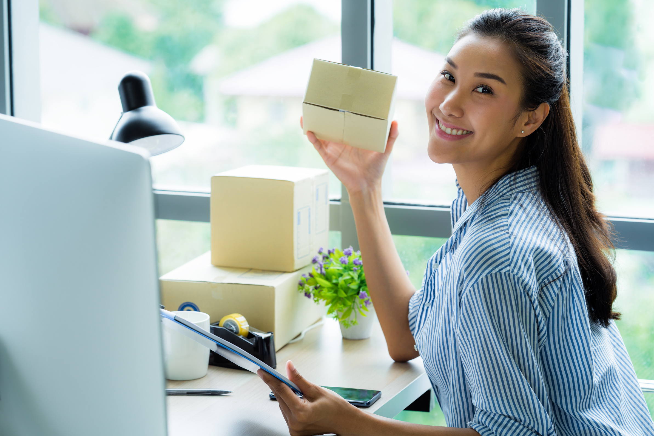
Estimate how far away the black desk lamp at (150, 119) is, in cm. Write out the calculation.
Edges: (145, 73), (145, 148)
Real size ≈ 12.1 cm
Size in pixels = 148 - 73 = 75 px
Focal length ≈ 1390 px
Depth = focal length × real size / size in pixels = 1390 × 12.1 / 75 = 224.3 cm
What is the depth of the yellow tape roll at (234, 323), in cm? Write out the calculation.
Edges: (220, 319), (248, 333)
Real size ≈ 5.0 cm
Size in pixels = √((248 - 220)² + (333 - 319)²) = 31 px
Depth = focal length × real size / size in pixels = 1390 × 5.0 / 31 = 224.2 cm
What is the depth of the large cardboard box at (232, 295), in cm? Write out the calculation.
Edges: (160, 290), (325, 309)
Real size ≈ 27.8 cm
Size in pixels = √((325 - 160)² + (309 - 290)²) = 166 px
Depth = focal length × real size / size in pixels = 1390 × 27.8 / 166 = 232.8 cm
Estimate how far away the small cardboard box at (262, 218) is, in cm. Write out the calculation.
Edges: (210, 218), (329, 218)
Real size ≈ 20.3 cm
Size in pixels = 329 - 210 = 119 px
Depth = focal length × real size / size in pixels = 1390 × 20.3 / 119 = 237.1 cm
